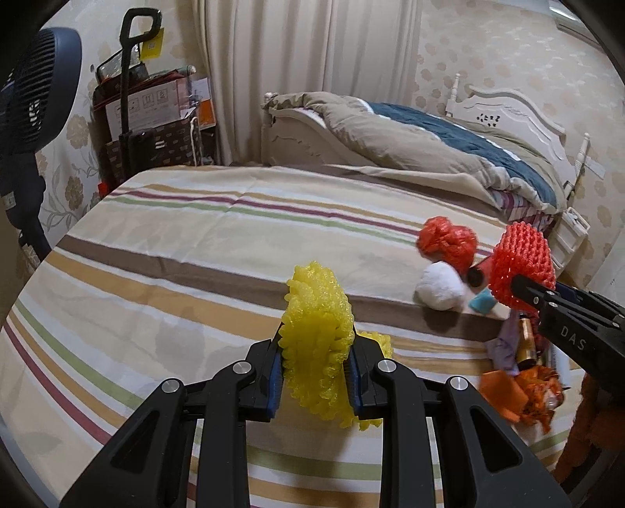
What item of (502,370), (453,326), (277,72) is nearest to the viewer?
(502,370)

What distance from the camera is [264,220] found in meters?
0.271

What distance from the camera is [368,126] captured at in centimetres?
58.7

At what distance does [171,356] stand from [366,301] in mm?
164

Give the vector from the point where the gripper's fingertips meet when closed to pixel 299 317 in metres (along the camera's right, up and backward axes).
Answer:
(-0.005, 0.014, 0.043)

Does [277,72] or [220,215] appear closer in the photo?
[220,215]

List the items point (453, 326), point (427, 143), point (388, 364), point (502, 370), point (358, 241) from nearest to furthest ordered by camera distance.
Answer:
point (388, 364) → point (502, 370) → point (453, 326) → point (358, 241) → point (427, 143)

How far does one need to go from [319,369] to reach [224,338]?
0.101 m

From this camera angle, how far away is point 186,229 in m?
0.249

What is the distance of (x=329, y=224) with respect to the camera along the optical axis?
0.908ft

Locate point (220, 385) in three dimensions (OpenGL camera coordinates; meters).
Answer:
(-0.030, -0.039, -0.064)

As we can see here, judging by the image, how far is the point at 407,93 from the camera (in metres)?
1.918

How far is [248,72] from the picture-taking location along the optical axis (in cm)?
129.4

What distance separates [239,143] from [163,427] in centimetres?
197.4

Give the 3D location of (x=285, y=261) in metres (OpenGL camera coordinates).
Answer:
(-0.027, 0.001, -0.227)

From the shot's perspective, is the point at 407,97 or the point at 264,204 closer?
the point at 264,204

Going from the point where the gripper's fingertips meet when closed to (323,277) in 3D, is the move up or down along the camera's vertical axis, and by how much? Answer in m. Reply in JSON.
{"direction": "up", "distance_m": 0.028}

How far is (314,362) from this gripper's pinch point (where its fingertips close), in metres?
0.042

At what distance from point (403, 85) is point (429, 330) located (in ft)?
8.540

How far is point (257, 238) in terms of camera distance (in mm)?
248

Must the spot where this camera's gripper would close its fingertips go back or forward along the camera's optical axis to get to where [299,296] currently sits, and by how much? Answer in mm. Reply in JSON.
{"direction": "back", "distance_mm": 33}

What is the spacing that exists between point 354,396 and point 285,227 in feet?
0.723

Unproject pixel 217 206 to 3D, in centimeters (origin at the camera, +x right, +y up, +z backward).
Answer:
(-12.5, 7.3, -28.8)

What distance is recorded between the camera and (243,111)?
4.928 feet

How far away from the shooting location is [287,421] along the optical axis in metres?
0.125

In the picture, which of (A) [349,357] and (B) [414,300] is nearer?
(A) [349,357]

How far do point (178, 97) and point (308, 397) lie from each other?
3.430ft
